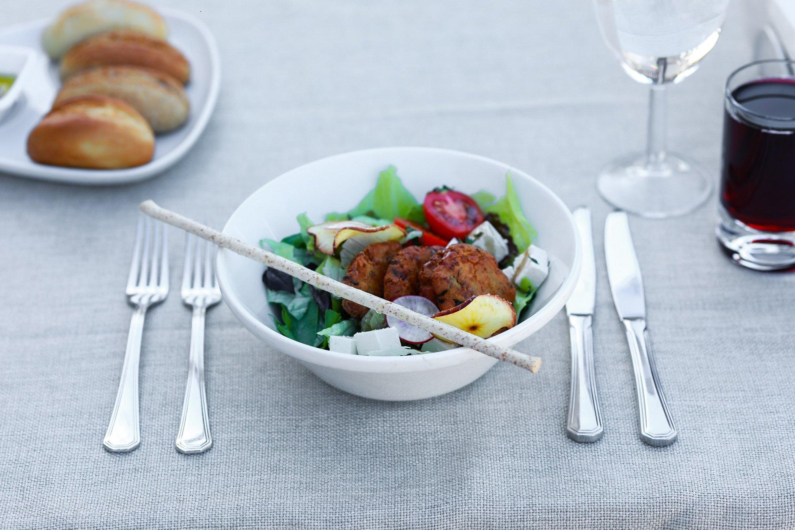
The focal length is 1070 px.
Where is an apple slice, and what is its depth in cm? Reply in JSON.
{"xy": [351, 231], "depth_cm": 58.1}
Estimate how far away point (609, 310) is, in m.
0.612
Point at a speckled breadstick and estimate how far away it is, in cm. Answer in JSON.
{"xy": [341, 289], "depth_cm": 52.6}
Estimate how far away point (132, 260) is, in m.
0.671
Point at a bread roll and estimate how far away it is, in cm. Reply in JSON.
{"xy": [134, 93], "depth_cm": 75.0}
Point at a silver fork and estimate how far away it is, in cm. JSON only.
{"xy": [138, 297], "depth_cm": 63.9}
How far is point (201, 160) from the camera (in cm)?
76.3
